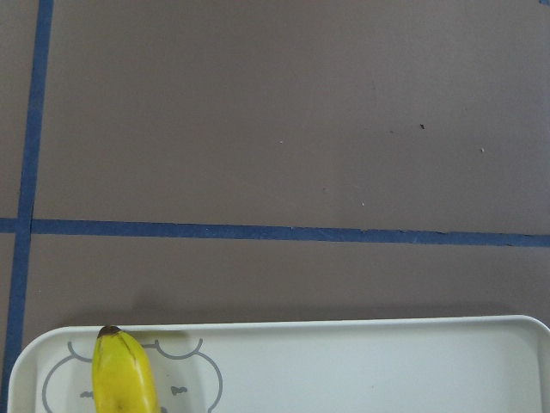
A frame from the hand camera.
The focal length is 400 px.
[request] Tell me which of the surface at <484, 33> and the surface at <44, 373> is more distant from the lens.
[reply] The surface at <484, 33>
[request] please estimate depth for the surface at <331, 182>
A rough figure will do.
[reply] About 298 mm
[request] Quick check: how far is the surface at <269, 216> from the surface at <44, 373>? A rough figure will do.
[reply] About 178 mm
[request] I'd like the distance from the camera to the surface at <94, 319>. A rough figure will do.
[reply] About 264 mm
[request] Distance of the surface at <269, 216> from the lens? A rough figure will do.
[reply] About 289 mm
[request] Can you tell how far the surface at <473, 283> is from the camera? A rough figure will do.
[reply] About 305 mm
[request] The surface at <23, 397> — depth? A rough figure will do.
[reply] About 247 mm
[request] Could you work out the distance between the surface at <331, 182> and the surface at <484, 33>? A rough figure will do.
[reply] About 186 mm
